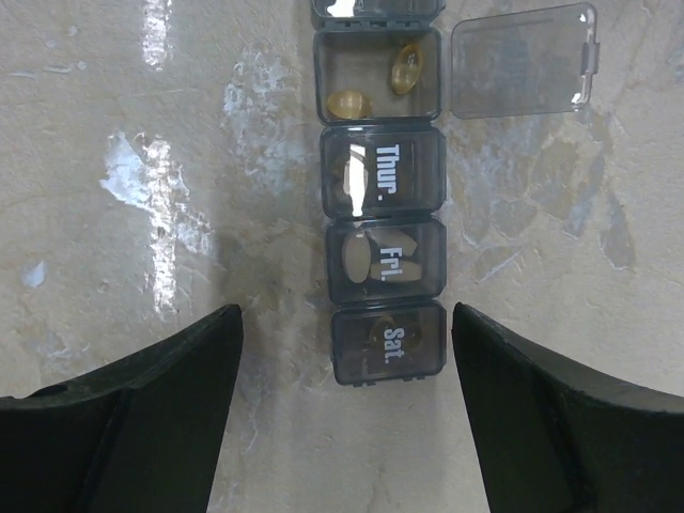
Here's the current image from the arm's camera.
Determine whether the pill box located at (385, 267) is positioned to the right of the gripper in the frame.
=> yes
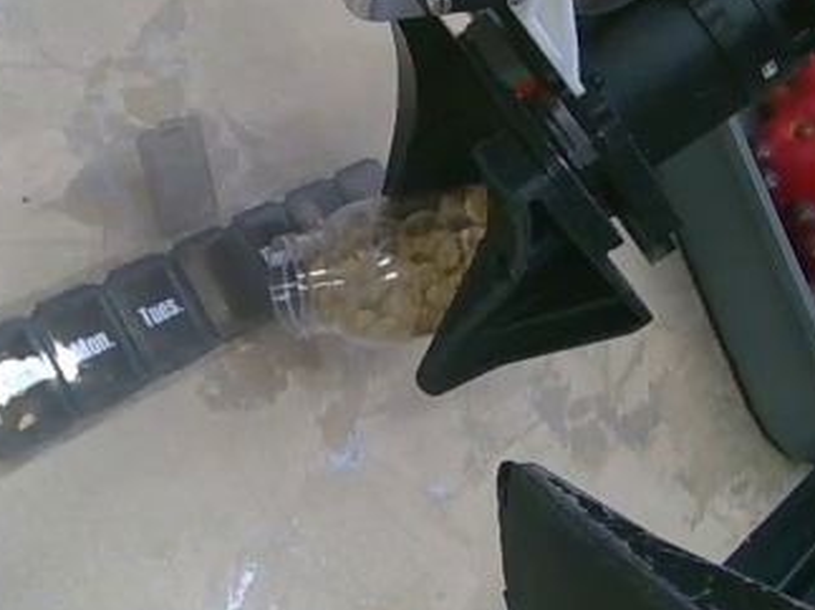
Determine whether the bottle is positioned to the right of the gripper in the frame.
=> yes
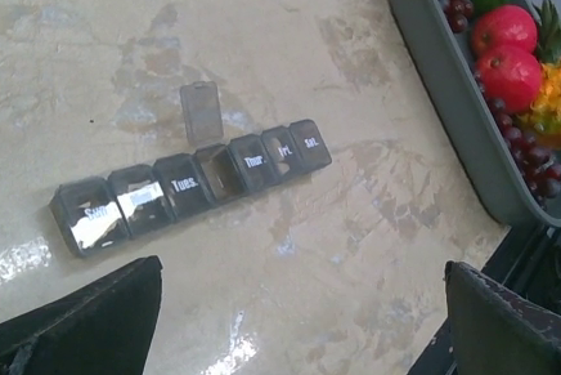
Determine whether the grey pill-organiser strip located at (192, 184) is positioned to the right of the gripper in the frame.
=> no
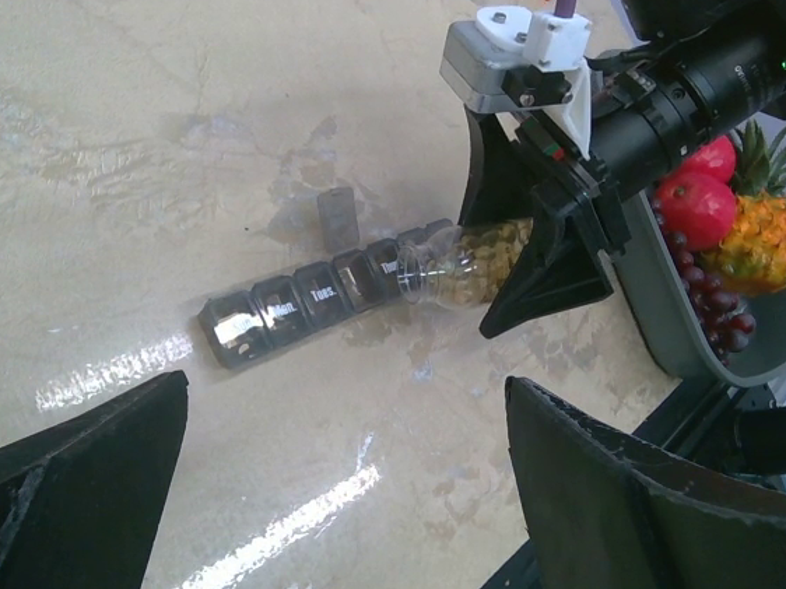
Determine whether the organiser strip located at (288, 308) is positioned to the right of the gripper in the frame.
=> no
